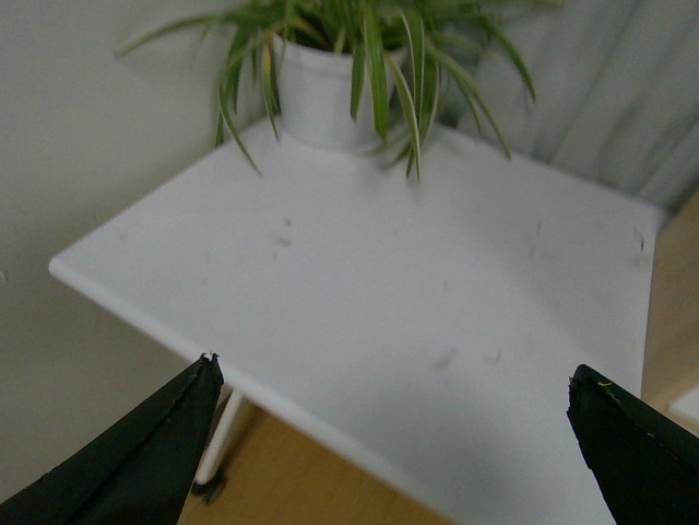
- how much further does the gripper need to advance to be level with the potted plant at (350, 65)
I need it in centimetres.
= 42.6
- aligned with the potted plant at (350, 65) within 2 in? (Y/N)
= Y
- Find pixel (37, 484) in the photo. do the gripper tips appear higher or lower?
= higher
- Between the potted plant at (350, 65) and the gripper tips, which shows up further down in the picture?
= the gripper tips
